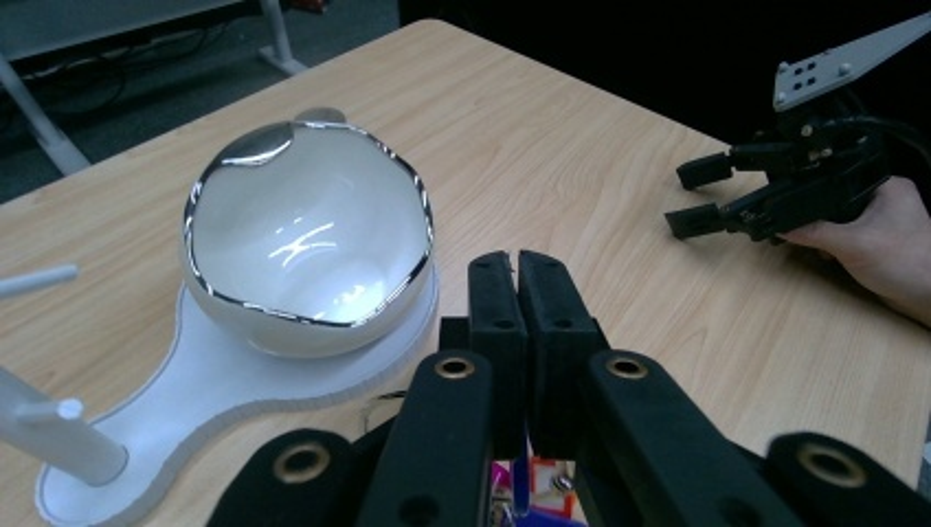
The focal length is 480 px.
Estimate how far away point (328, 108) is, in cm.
47.2
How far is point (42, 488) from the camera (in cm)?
23.2
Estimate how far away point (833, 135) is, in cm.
29.4
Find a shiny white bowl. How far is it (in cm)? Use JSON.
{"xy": [308, 225], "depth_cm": 31.5}
